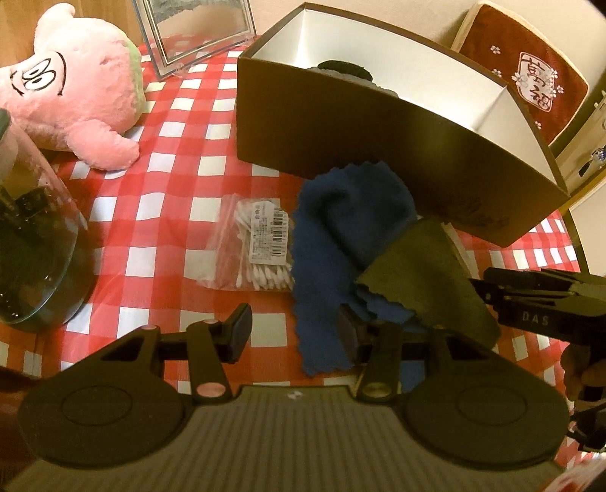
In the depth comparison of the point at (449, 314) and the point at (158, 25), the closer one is the point at (449, 314).
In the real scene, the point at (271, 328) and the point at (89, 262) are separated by 16.2 cm, point to point.
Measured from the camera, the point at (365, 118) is 20.1 cm away.
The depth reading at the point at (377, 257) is 21.5 cm.
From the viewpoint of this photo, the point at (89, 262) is 19.1 cm away.
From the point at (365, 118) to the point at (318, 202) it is 7.9 cm.
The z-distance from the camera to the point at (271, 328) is 21.0 cm.
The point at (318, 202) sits 23.1 cm from the camera.
